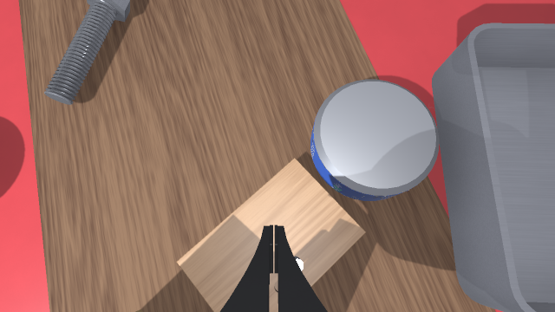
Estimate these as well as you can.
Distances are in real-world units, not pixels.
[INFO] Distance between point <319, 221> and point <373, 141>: 6.5 centimeters
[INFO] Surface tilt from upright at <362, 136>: 90°
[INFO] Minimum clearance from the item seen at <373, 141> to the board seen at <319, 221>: 0.6 centimeters
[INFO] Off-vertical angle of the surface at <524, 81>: 90°
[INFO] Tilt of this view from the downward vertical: 16°
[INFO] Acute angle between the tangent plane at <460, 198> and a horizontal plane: 90°
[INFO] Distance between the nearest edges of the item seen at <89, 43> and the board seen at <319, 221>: 15.3 centimeters
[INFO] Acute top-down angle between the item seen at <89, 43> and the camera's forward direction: 19°
